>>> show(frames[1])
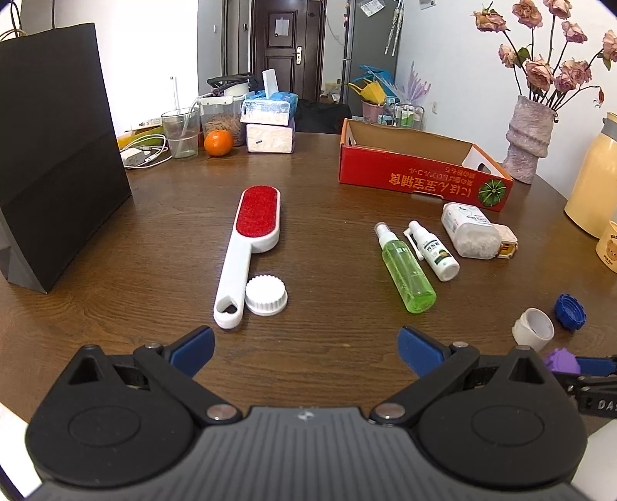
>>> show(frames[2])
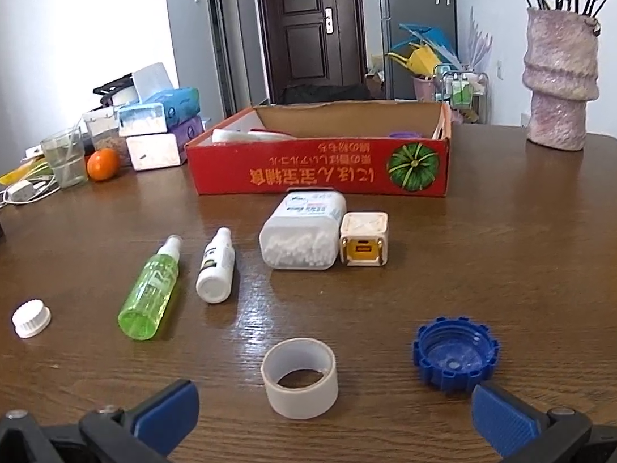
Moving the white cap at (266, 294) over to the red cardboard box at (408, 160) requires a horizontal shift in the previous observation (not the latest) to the right.
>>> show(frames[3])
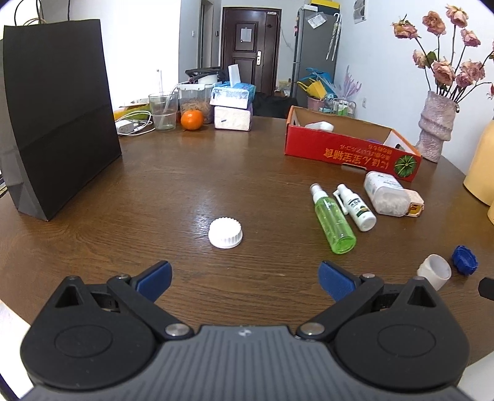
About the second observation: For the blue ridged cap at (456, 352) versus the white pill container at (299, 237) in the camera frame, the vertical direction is down.
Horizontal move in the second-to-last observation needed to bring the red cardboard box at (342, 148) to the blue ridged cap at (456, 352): right.
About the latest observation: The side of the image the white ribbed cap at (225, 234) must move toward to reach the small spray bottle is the right.
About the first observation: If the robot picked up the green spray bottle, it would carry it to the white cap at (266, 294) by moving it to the left in the frame.
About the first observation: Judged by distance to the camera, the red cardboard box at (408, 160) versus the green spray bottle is farther.
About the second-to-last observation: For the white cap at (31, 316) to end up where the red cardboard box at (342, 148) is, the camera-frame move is 29 centimeters to the right, 18 centimeters up and 14 centimeters forward.
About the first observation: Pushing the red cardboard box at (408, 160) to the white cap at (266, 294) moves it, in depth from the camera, closer
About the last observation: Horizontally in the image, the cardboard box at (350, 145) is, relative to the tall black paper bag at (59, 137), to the right.
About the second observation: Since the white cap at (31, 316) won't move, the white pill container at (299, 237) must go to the left in the image to meet it.
